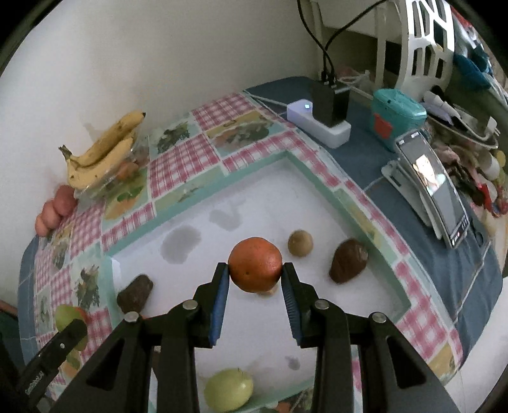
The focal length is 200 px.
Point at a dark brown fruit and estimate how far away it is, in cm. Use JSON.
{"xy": [351, 255], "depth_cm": 15.8}
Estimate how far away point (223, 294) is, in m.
0.09
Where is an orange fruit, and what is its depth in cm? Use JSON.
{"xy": [254, 261], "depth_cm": 10.6}
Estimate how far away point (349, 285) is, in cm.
17.2
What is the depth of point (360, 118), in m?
0.30
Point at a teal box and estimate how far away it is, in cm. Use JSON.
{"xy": [396, 113], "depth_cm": 19.7}
